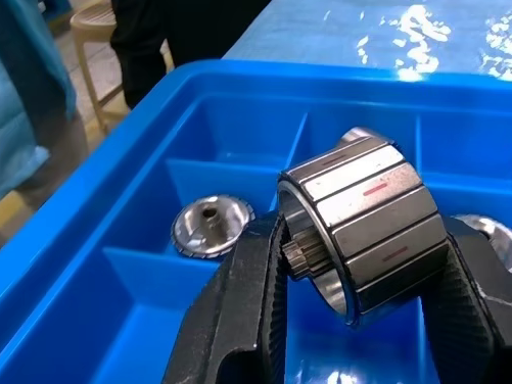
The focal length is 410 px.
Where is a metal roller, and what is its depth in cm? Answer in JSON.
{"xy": [367, 233], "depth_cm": 7.5}
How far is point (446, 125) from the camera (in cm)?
18.2
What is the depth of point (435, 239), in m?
0.077
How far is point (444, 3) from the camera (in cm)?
39.8
